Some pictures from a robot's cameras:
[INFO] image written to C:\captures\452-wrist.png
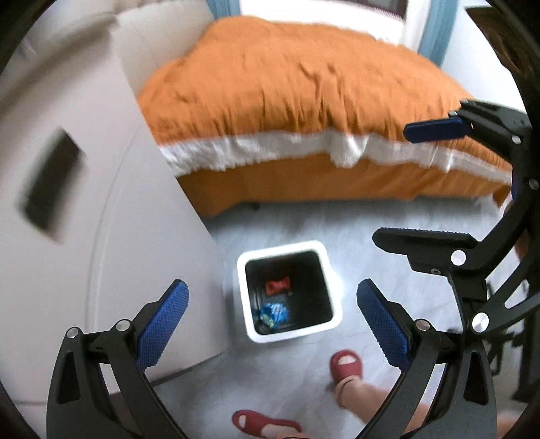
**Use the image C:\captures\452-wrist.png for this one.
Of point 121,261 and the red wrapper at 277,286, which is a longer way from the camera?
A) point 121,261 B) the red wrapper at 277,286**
B)

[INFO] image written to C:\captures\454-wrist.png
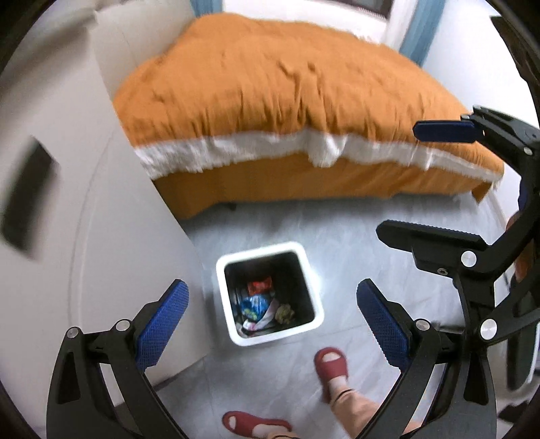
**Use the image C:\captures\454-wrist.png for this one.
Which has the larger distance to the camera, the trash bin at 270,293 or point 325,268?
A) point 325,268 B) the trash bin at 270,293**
A)

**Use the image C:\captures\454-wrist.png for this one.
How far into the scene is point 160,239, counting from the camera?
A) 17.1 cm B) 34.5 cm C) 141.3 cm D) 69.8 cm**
B)

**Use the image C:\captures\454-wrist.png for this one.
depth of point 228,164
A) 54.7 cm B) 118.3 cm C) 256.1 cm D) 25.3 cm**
A)

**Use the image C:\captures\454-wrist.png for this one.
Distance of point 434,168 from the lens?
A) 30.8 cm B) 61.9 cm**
B)

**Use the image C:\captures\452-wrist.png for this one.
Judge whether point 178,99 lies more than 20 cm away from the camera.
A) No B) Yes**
B)

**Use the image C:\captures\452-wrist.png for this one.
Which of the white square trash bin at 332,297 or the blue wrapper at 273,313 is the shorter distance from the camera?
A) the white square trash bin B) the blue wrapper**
A)

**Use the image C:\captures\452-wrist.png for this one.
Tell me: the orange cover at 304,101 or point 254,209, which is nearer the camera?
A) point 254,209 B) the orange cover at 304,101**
B)

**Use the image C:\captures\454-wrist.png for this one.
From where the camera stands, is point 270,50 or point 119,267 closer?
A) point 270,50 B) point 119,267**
B)

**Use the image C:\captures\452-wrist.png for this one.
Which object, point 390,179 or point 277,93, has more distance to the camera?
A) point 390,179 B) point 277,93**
A)

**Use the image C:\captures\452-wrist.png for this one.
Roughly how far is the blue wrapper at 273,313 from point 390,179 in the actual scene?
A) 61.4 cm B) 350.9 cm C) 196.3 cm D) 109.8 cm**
A)

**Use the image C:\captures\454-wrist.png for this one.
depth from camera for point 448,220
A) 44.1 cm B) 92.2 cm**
B)

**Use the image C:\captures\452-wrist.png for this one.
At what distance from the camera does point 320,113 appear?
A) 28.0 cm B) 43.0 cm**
B)

